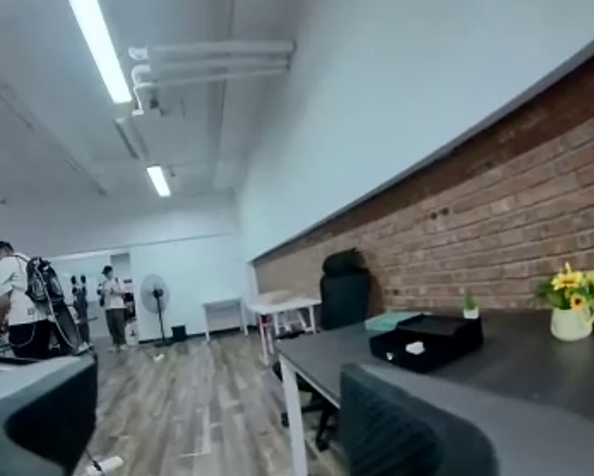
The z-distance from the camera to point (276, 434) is 156.5 cm.
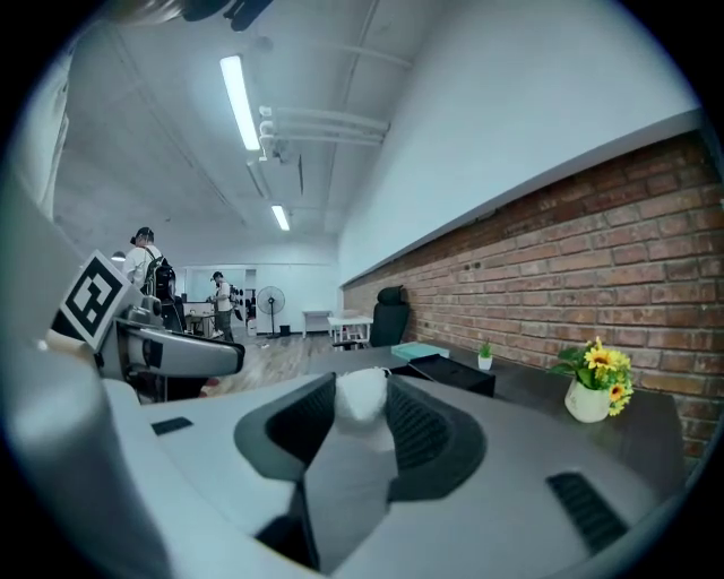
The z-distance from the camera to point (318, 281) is 500.6 cm.
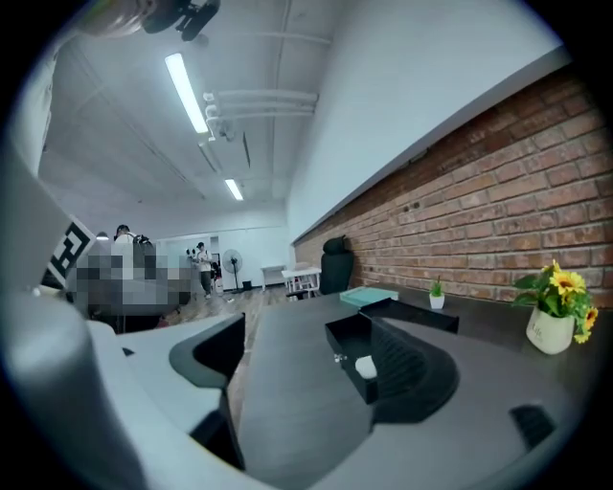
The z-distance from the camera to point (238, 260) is 452.6 cm.
